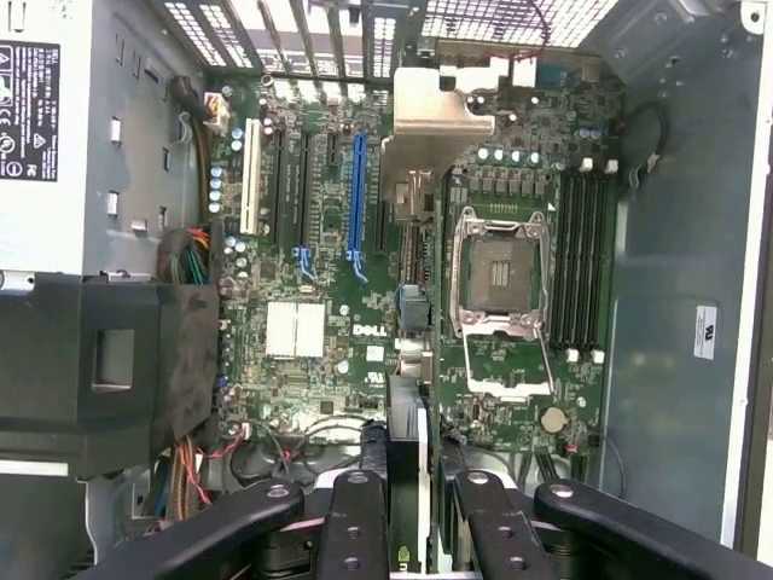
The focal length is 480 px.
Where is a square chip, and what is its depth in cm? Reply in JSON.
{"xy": [500, 260], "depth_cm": 37.5}
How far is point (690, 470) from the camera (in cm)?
26.7
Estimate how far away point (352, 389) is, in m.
0.377
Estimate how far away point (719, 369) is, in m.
0.249
